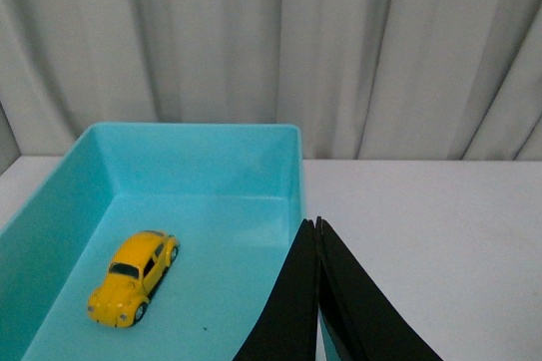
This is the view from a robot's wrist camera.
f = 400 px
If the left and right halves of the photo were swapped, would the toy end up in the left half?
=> No.
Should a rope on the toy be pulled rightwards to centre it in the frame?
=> Yes.
